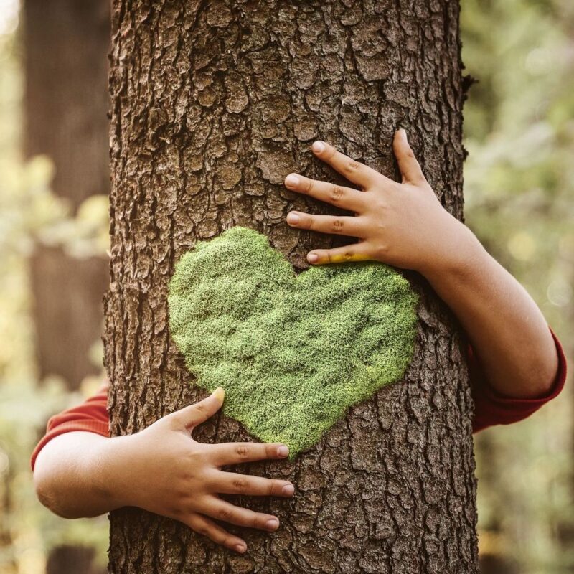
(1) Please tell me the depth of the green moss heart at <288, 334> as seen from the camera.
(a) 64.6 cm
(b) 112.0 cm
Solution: a
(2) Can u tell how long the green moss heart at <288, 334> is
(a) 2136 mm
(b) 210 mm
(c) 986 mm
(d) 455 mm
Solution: b
